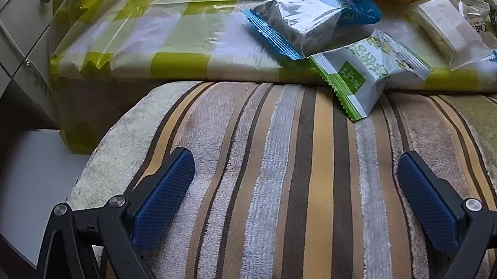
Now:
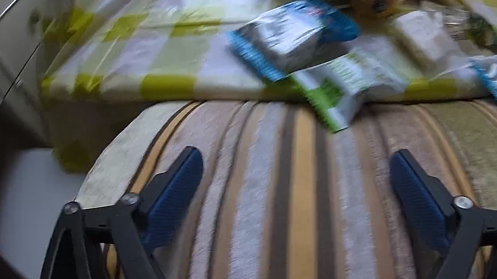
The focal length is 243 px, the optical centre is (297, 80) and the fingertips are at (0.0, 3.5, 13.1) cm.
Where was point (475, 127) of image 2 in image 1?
[495, 124]
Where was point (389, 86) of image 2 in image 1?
[411, 74]
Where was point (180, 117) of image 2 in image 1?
[191, 98]
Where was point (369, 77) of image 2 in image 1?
[390, 63]
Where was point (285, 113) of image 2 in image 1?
[303, 98]
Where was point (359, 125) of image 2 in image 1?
[379, 116]
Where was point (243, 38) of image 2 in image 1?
[260, 17]
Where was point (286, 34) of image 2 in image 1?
[306, 14]
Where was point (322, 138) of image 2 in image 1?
[341, 127]
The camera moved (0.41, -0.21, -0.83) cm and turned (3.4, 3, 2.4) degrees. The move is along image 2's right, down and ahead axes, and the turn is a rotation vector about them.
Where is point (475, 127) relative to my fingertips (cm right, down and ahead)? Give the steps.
Same point in image 1: (495, 124)
Lens distortion: too large to triangulate
Depth: about 14.0 cm
Right of the camera: about 13.1 cm
Down from the camera: about 3.5 cm
From the fingertips = (right, down, depth) - fingertips = (13.1, 3.5, 14.0) - (0.0, 3.5, 13.1) = (13.1, 0.0, 0.9) cm
Between the fingers? no
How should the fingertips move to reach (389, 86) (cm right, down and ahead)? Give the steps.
Same point in image 1: (411, 74)
Lens distortion: small
With the camera's turn undone = (411, 74) rotated by (-3.4, -3, -2.4) degrees = (396, 84)
Parallax in x = 396 - 389 = 7 px, too small to triangulate
Depth: about 15.8 cm
Right of the camera: about 6.3 cm
Down from the camera: about 0.4 cm
From the fingertips = (right, down, depth) - fingertips = (6.3, 0.4, 15.8) - (0.0, 3.5, 13.1) = (6.3, -3.1, 2.7) cm
Between the fingers? no
